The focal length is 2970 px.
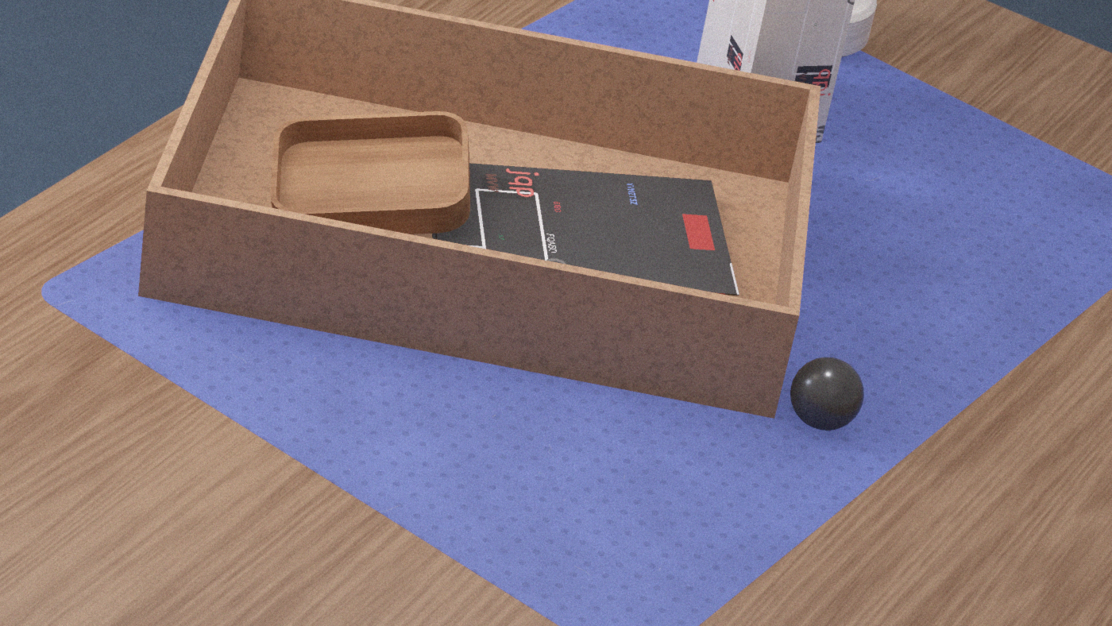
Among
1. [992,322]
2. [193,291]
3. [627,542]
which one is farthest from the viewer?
[992,322]

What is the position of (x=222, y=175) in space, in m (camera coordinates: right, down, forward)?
(-0.208, -0.085, 1.855)

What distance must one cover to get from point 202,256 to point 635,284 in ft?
0.82

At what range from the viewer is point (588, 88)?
6.310 ft

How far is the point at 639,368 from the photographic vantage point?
5.681 feet

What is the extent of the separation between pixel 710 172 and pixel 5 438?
0.54 meters

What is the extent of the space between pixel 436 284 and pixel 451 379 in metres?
0.06

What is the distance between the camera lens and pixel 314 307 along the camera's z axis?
173.5cm

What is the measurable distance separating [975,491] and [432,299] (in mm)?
332

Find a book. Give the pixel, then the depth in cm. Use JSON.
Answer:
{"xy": [601, 223], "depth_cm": 184.9}

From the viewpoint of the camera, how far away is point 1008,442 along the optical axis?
175.6 cm

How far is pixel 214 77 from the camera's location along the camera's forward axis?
6.028ft

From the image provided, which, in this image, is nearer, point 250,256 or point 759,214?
point 250,256

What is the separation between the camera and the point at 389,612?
1555mm

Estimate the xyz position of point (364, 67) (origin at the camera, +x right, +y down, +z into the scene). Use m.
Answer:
(-0.124, -0.160, 1.934)

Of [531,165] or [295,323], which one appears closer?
[295,323]

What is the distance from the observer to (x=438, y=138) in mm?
1869

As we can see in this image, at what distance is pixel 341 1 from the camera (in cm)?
190.9
